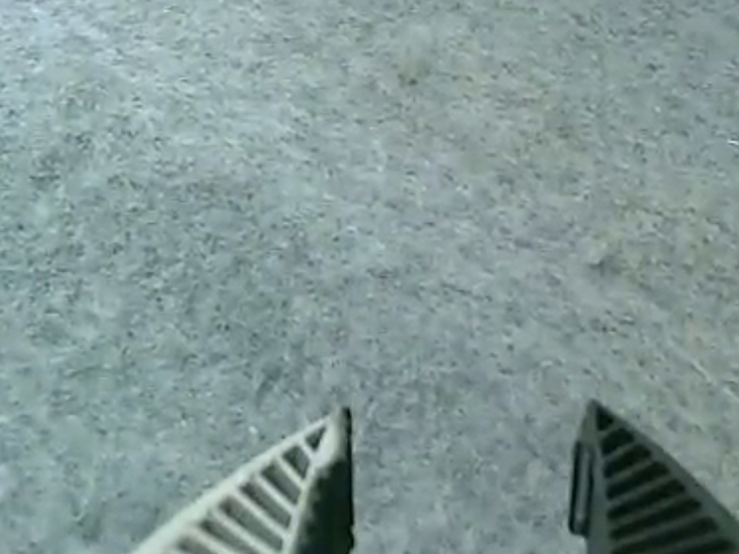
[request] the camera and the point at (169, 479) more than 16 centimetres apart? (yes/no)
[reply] yes
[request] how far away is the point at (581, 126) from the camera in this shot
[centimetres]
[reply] 28.6 centimetres
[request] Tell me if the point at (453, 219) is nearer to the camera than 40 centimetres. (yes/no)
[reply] yes
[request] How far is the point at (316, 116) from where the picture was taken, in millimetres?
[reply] 272 millimetres
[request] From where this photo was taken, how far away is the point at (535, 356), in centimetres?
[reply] 23.0 centimetres
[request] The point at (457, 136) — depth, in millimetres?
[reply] 275 millimetres
